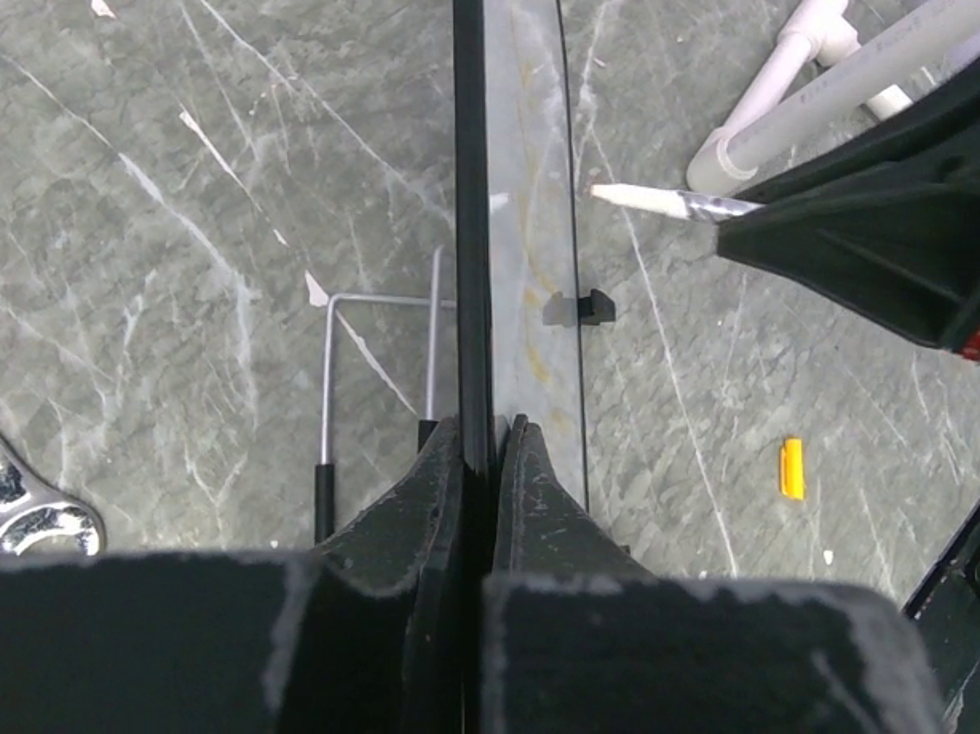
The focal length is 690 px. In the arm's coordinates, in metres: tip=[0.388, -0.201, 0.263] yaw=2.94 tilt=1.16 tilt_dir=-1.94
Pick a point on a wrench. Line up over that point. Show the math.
Wrench: pixel (35, 511)
Going straight down, the gripper lands at: (357, 487)
Offset right in the image: about -0.147 m
Offset up in the image: about -0.015 m
Image right, in the arm's axes = (cos(yaw), sin(yaw)) = (cos(2.94), sin(2.94)) = (-0.980, 0.200)
Image up, in the arm's axes = (-sin(yaw), cos(yaw)) = (-0.200, -0.980)
Move = offset right * image right + offset up * image up = -0.147 * (-0.980, 0.200) + (-0.015) * (-0.200, -0.980) = (0.147, -0.015) m
New position = tip + move = (0.388, -0.201) + (0.147, -0.015) = (0.535, -0.216) m
Distance to move = sqrt(0.147^2 + (-0.015)^2) = 0.148 m
Lined up to begin with (within 0.02 m)? 0.148 >= 0.02, so no
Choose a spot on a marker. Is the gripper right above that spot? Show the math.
Marker: pixel (688, 206)
Going straight down, the gripper lands at: (357, 487)
Offset right in the image: about 0.085 m
Offset up in the image: about 0.092 m
Image right, in the arm's axes = (cos(yaw), sin(yaw)) = (cos(2.94), sin(2.94)) = (-0.980, 0.200)
Image up, in the arm's axes = (-sin(yaw), cos(yaw)) = (-0.200, -0.980)
Move = offset right * image right + offset up * image up = 0.085 * (-0.980, 0.200) + 0.092 * (-0.200, -0.980) = (-0.102, -0.073) m
New position = tip + move = (0.388, -0.201) + (-0.102, -0.073) = (0.286, -0.274) m
Distance to move = sqrt((-0.102)^2 + (-0.073)^2) = 0.125 m
Lined up (within 0.02 m)? 0.125 >= 0.02, so no
